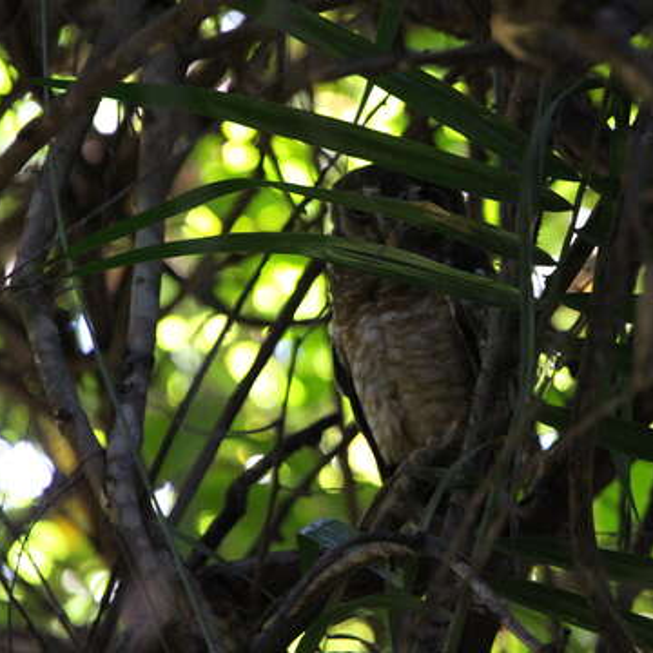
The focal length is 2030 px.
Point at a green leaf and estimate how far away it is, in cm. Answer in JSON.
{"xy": [331, 138], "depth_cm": 149.8}
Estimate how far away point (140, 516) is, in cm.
164.8
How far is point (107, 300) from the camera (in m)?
2.236
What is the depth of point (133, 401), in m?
1.767
